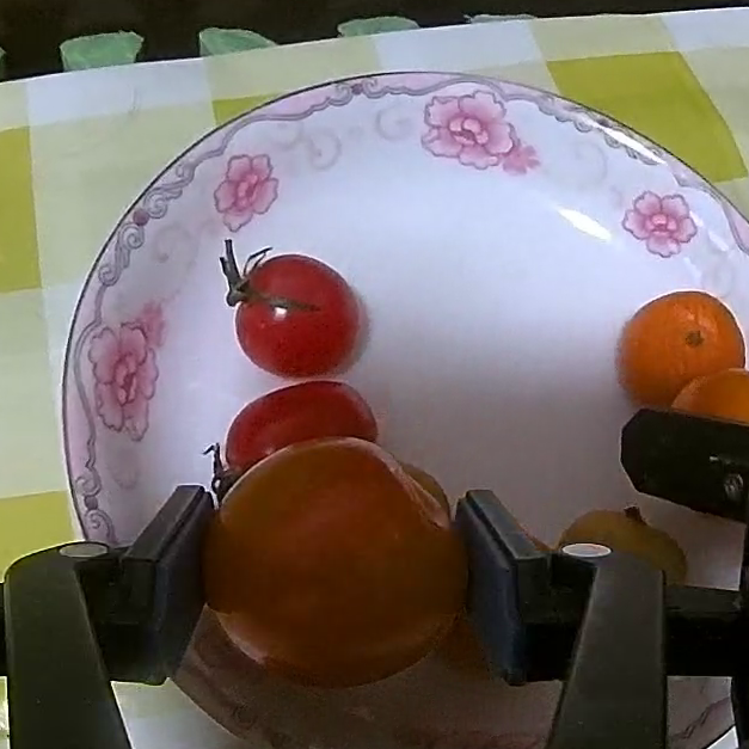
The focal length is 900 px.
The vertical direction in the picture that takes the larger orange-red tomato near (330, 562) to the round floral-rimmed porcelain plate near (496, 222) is up.
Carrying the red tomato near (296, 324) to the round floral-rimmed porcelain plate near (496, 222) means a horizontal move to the right in the frame.
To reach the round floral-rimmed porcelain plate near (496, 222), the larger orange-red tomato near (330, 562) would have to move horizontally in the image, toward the right.
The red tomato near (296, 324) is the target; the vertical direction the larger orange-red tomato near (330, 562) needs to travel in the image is up.
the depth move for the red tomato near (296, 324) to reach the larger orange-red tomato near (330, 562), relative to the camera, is closer
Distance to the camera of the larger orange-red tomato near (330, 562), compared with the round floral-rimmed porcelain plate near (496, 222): closer.
